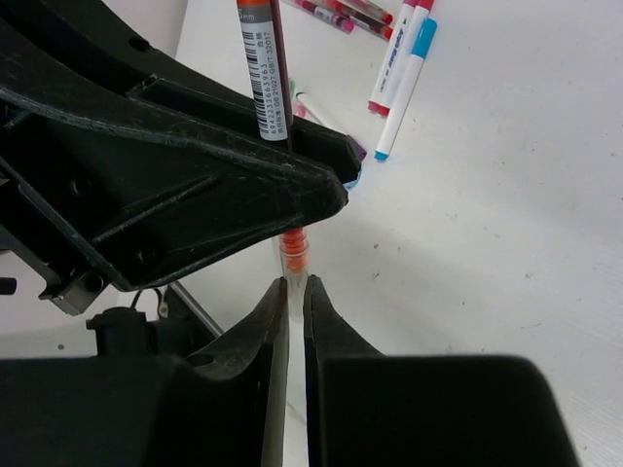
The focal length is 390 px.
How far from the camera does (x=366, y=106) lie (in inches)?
14.53

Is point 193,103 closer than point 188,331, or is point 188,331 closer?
point 193,103

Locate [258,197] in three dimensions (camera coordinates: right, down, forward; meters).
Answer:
(-0.016, -0.011, 0.113)

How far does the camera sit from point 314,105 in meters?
0.413

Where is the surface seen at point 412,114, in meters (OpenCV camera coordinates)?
(0.086, -0.106, 0.334)

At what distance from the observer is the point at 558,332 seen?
0.250 meters

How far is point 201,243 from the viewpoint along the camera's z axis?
0.130m

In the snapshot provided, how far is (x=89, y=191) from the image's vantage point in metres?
0.121

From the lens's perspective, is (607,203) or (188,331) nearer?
(607,203)

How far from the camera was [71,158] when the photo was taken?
117 mm

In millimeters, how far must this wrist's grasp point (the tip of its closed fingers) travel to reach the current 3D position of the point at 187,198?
55

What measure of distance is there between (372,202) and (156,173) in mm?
265

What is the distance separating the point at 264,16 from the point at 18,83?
0.065 meters

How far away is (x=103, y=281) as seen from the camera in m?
0.134

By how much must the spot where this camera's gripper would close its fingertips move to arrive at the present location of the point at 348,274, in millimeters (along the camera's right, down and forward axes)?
(39, 19, 228)

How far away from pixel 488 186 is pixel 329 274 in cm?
17.4

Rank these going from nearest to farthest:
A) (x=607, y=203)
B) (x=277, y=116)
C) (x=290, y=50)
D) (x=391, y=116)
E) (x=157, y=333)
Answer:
(x=277, y=116) → (x=607, y=203) → (x=391, y=116) → (x=290, y=50) → (x=157, y=333)

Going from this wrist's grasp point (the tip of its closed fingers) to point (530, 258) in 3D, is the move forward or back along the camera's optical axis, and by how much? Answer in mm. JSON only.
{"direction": "forward", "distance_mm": 115}

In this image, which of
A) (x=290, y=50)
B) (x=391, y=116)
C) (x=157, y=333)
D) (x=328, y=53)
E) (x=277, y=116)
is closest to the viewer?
(x=277, y=116)

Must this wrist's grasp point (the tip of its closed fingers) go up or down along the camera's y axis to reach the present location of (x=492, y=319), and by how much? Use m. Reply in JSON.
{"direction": "down", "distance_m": 0.042}

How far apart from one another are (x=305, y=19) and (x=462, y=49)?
0.210 metres

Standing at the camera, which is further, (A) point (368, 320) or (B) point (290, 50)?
(B) point (290, 50)

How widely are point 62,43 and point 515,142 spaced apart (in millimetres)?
272

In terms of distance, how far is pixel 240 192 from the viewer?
11.3cm

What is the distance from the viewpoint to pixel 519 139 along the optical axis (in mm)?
272

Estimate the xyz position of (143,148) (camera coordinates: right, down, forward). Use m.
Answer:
(-0.049, -0.025, 0.110)

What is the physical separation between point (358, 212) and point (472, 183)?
0.111m
